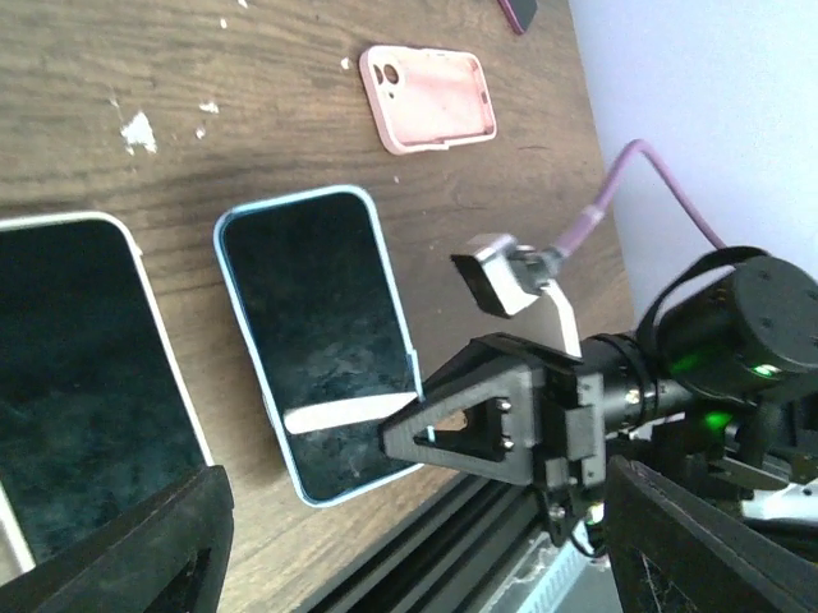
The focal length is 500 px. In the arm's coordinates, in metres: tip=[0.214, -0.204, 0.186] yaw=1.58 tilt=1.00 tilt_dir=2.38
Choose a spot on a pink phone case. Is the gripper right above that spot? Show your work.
Pink phone case: at (427, 95)
Spot straight below the gripper: (126, 455)
Offset right in the picture ≈ 0.195 m
Offset up in the picture ≈ 0.270 m
Picture right, in the arm's axes = (cos(yaw), sin(yaw)) = (cos(1.58), sin(1.58)) = (-0.009, 1.000)
Picture up, in the arm's axes = (-sin(yaw), cos(yaw)) = (-1.000, -0.009)
Move = offset right × picture right + offset up × picture up = 0.195 × (-0.009, 1.000) + 0.270 × (-1.000, -0.009) = (-0.272, 0.193) m
Target = tip + move = (0.214, -0.204) + (-0.272, 0.193) = (-0.058, -0.011) m
Distance to move = √((-0.272)² + 0.193²) = 0.334 m
Lined up (within 0.02 m)? 0.334 ≥ 0.02, so no
